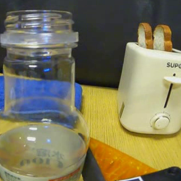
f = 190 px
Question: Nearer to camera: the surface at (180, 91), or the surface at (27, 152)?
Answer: the surface at (27, 152)

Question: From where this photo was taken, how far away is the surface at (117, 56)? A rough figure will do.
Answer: about 50 cm

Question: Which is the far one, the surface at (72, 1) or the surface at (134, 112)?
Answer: the surface at (72, 1)

